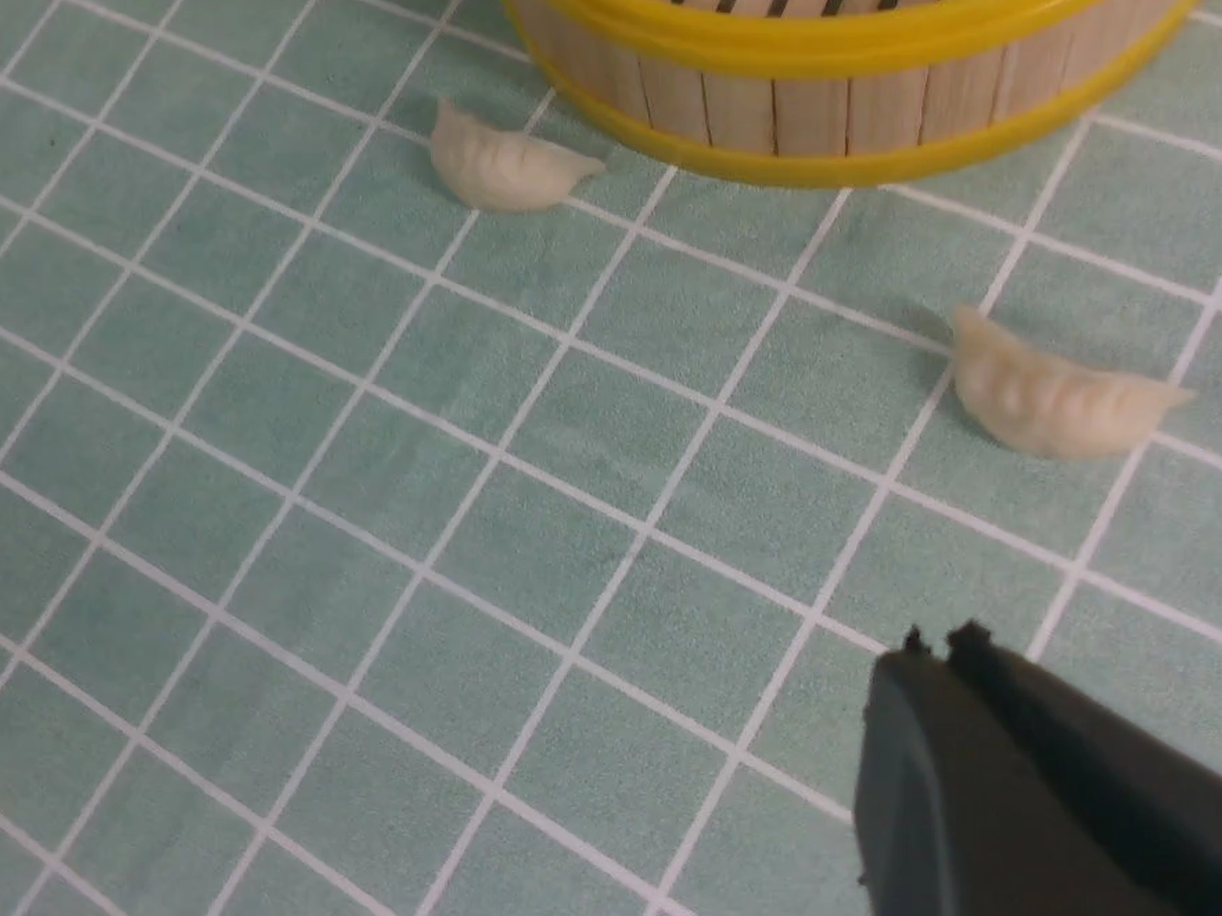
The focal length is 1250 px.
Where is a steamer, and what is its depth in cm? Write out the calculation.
Position in the image: (854, 85)
Edges: (531, 53), (1157, 53)
Size in the image = 1157 - 531 = 626 px
Actual size ≈ 17.3 cm
Distance = focal length · actual size / size in the image = 1250 · 17.3 / 626 = 34.5 cm
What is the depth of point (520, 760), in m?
0.332
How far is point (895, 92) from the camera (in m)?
0.321
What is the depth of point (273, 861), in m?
0.340
